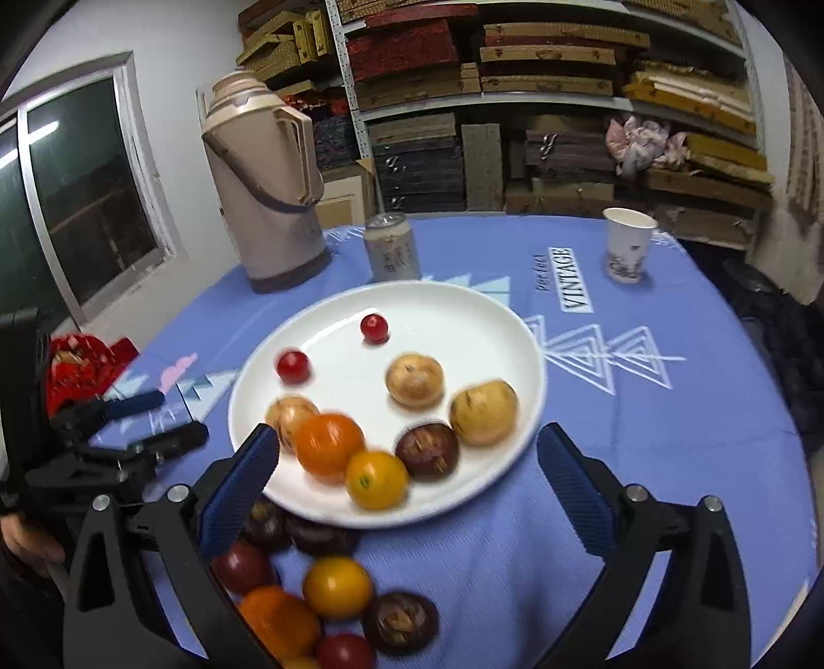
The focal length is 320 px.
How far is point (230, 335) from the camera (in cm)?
40.1
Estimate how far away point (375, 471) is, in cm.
15.7
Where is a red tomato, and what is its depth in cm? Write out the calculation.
Location: (293, 363)
Edges: (292, 349), (292, 384)
Size in pixels = 384 - 349 = 35 px
True size ≈ 3.2 cm
Depth = focal length * true size / size in pixels = 320 * 3.2 / 35 = 29.3 cm
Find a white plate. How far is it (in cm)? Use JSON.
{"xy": [479, 342], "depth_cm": 28.2}
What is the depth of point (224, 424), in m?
0.267
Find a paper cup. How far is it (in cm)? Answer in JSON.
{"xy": [631, 228], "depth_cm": 28.3}
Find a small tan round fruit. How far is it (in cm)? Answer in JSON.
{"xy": [482, 412], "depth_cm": 17.7}
